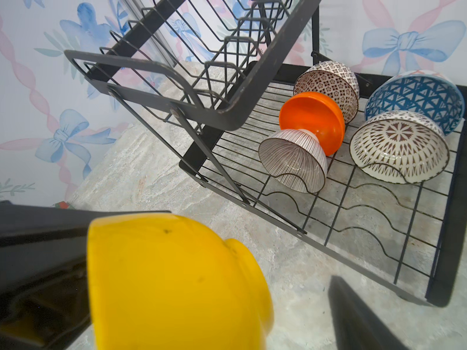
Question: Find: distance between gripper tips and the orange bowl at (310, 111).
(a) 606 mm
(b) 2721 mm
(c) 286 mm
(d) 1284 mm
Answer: (c)

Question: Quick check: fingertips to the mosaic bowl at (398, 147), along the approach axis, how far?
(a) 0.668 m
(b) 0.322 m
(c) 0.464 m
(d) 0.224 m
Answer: (d)

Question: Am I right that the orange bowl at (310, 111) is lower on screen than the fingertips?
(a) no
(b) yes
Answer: (a)

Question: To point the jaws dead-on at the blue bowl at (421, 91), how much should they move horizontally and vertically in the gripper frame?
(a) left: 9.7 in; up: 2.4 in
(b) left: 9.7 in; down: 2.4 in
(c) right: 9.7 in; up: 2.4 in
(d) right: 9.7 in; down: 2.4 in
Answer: (c)

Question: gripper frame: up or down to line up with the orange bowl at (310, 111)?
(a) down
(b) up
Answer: (b)

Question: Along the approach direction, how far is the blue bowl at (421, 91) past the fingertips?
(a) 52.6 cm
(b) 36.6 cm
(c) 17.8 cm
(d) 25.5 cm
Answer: (d)

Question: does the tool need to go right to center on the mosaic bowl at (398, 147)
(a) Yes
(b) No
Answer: (a)

